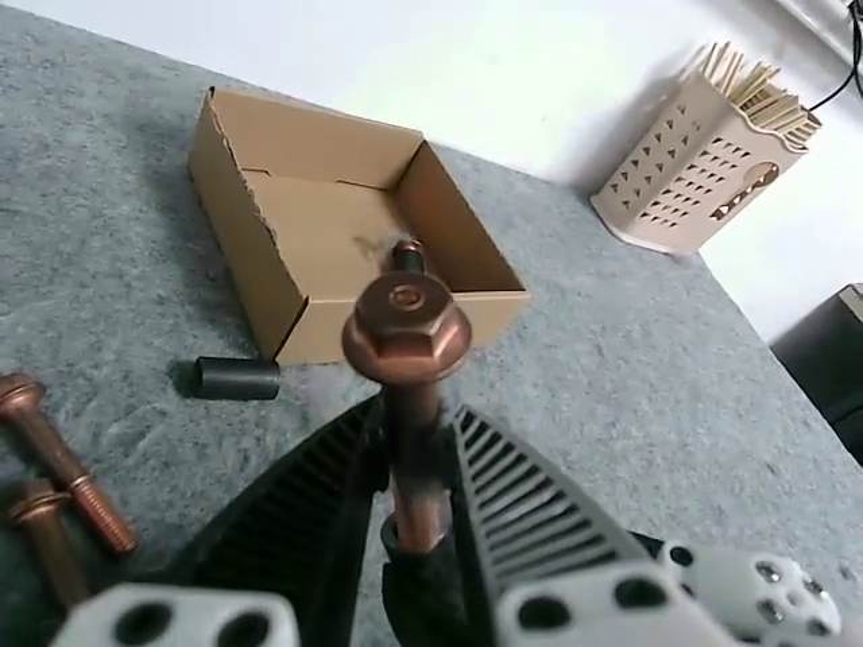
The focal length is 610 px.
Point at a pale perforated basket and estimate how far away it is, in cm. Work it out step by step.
Position in the image: (703, 162)
Edge pixels: (640, 246), (745, 116)
Apparent size = sqrt((745 - 640)^2 + (246 - 116)^2) = 167 px
Real size: about 14.8 cm
Depth = focal length * real size / apparent size = 610 * 14.8 / 167 = 54.1 cm
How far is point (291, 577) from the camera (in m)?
0.086
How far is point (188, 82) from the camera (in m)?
0.407
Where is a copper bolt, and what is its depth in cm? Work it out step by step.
Position in the image: (34, 512)
Edge pixels: (25, 481), (90, 592)
Apparent size = sqrt((90 - 25)^2 + (592 - 481)^2) = 129 px
Real size: about 4.0 cm
Depth = focal length * real size / apparent size = 610 * 4.0 / 129 = 18.9 cm
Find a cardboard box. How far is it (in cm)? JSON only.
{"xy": [310, 189], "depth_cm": 39.9}
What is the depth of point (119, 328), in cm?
25.9
